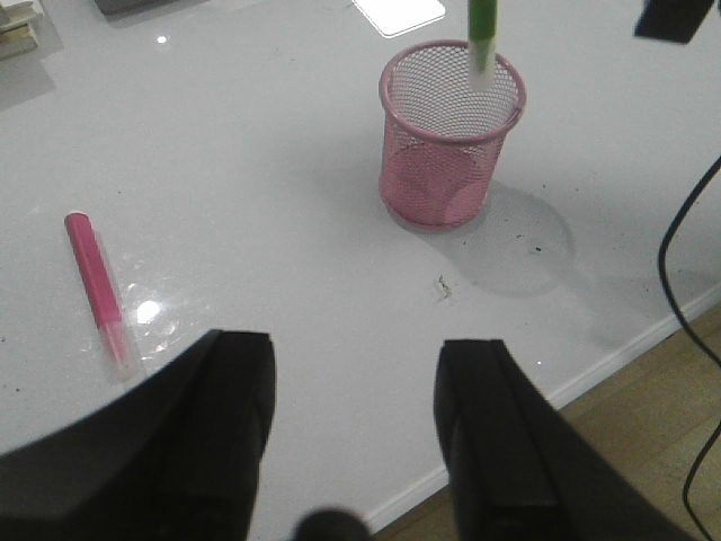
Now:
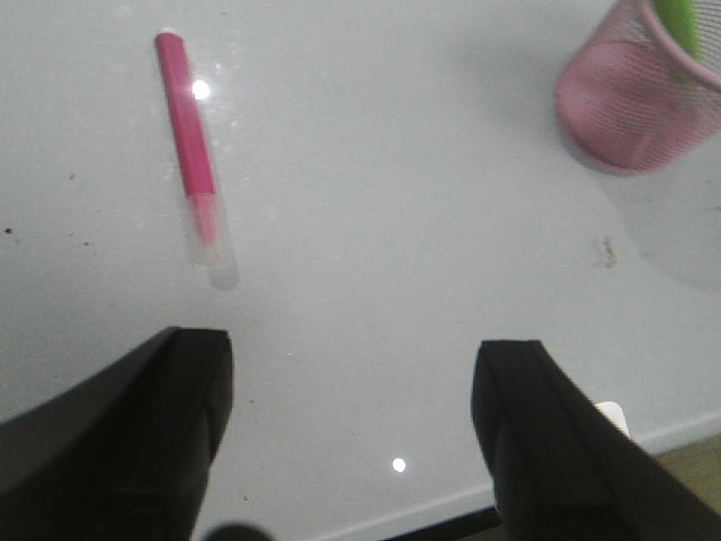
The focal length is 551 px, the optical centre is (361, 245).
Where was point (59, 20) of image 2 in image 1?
out of view
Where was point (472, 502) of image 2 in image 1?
[381, 520]
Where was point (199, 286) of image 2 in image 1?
hidden
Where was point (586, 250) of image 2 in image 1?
[429, 291]
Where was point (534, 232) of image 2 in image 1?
[386, 288]
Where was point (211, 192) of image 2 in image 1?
[118, 320]
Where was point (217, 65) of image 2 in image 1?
[118, 229]
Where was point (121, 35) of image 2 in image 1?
[37, 226]
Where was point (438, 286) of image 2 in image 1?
[318, 347]
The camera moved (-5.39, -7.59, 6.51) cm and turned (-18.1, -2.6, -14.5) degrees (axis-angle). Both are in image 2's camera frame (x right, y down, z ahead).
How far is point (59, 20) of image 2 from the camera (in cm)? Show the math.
In image 1: out of view, so can't triangulate
Depth by eye ≈ 32.3 cm
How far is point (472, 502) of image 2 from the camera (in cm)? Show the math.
In image 1: (381, 520)
Lens distortion: small
Corrected for the turn = (381, 520) rotated by (18.1, 2.6, 14.5) degrees = (361, 328)
Shift in y = 328 − 502 = -174 px
Pixels from centre = 328 − 245 = 83 px
Depth = (focal length × move down − pixels from centre × move ahead) ÷ shift = (551 × (-7.59) − 83 × 6.51) ÷ (-174) = (-4182.09 − 540.33) ÷ (-174) = -4722.42 ÷ (-174) = 27.1 cm
